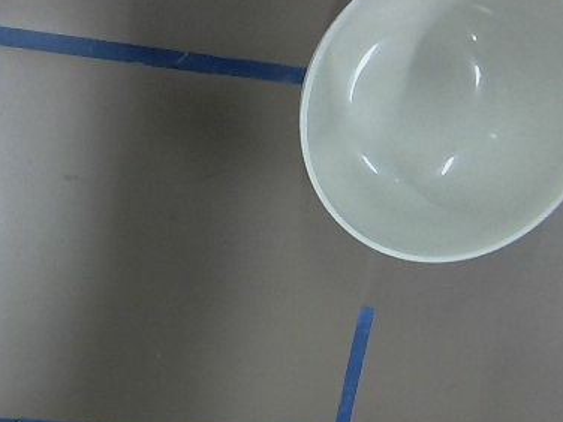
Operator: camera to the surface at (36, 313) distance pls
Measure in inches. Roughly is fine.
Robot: ~16 in
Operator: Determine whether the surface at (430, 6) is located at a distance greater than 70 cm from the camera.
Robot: No
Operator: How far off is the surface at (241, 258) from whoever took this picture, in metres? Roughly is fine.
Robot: ~0.42 m
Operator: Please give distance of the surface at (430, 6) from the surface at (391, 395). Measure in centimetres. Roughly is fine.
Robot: ~24 cm
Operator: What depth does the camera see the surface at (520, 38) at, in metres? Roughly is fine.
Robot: ~0.38 m
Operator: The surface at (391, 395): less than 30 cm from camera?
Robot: No
